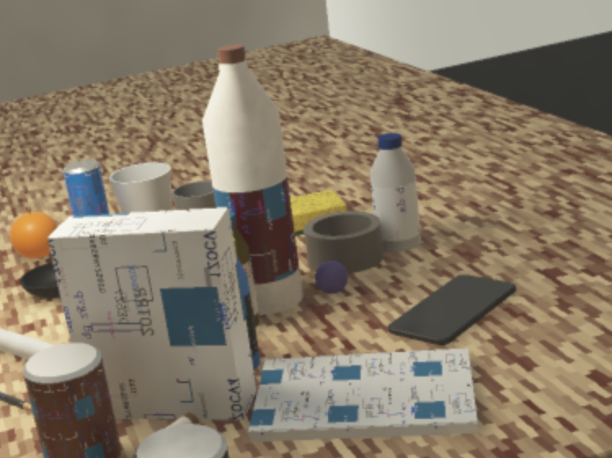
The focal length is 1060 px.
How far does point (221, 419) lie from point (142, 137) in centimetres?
114.7

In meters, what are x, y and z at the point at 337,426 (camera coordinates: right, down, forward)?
(0.029, 0.183, 0.986)

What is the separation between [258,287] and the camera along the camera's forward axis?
124.6 cm

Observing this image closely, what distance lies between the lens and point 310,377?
42.48 inches

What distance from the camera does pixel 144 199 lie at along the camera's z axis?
1.517 meters

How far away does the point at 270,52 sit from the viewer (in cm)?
272.0

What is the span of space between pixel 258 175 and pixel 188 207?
0.969ft

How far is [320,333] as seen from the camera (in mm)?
1197

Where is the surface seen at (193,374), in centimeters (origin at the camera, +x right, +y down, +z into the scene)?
(-10.9, 14.1, 102.6)

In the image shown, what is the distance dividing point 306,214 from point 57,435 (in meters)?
0.619

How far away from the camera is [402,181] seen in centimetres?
136.1

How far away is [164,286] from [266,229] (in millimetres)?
250

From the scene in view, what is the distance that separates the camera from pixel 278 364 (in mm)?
1113

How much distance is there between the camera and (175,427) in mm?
967
